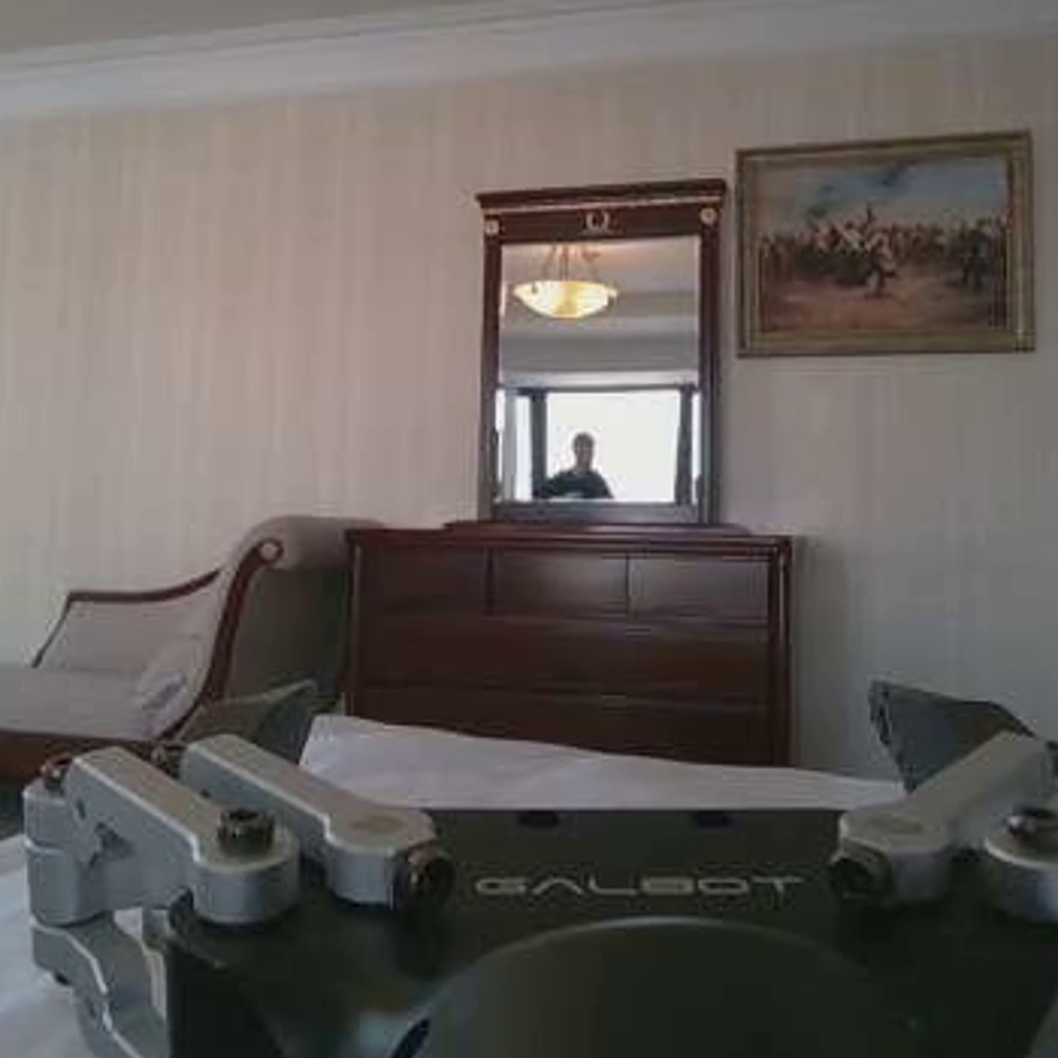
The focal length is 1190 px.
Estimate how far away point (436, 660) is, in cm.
304.3
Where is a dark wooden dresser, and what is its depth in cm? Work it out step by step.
Location: (566, 642)
Opposite edges: (350, 619), (791, 650)
Span in pixels = sqrt((791 - 350)^2 + (650 - 619)^2) = 442 px
Real span ≈ 113.2 cm
Distance from the camera = focal length * real span / span in pixels = 1190 * 113.2 / 442 = 304.8 cm
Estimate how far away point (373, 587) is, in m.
3.11
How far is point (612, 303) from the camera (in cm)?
343.7
